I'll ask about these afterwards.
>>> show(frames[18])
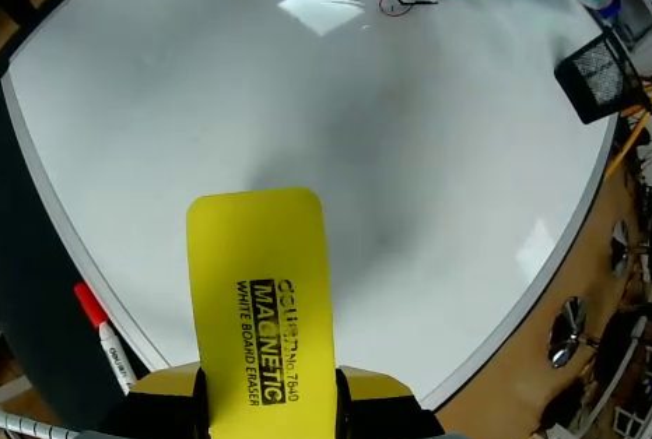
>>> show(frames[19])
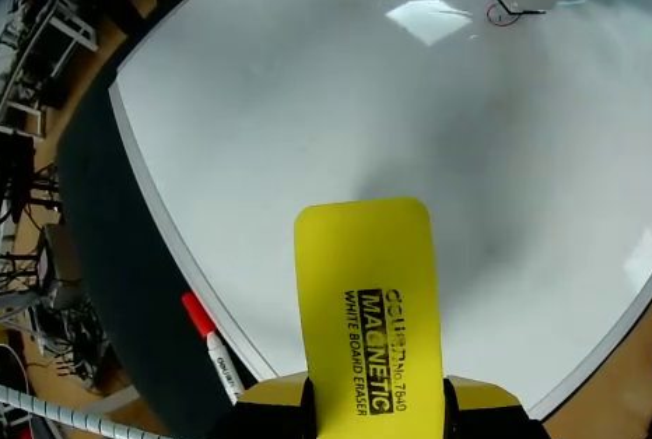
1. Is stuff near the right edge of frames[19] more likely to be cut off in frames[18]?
no
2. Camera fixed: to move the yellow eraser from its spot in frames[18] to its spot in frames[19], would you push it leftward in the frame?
no
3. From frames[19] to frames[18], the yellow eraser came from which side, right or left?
right
